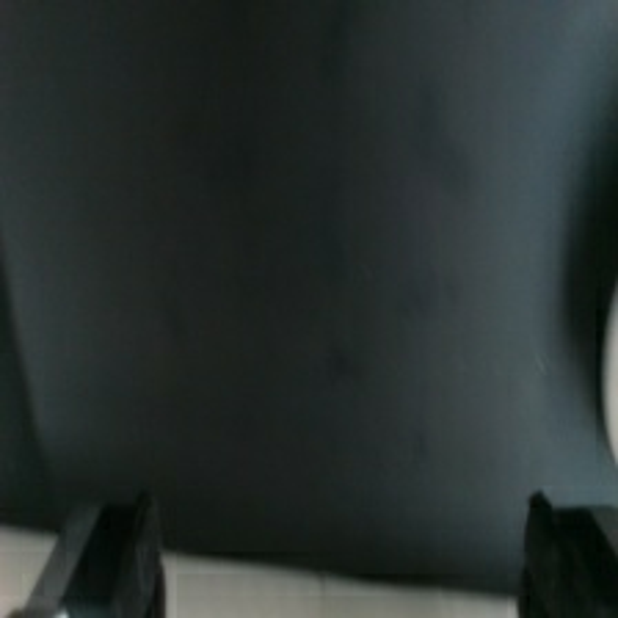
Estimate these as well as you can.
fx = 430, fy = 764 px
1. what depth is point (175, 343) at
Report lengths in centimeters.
Roughly 16.8 centimeters.
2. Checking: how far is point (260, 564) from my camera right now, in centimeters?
19.1 centimeters from the camera.
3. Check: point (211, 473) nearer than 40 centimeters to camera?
yes
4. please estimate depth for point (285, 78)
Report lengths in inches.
5.5 inches.
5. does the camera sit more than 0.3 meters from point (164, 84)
no
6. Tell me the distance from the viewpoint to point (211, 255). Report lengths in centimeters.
Estimated at 15.7 centimeters.
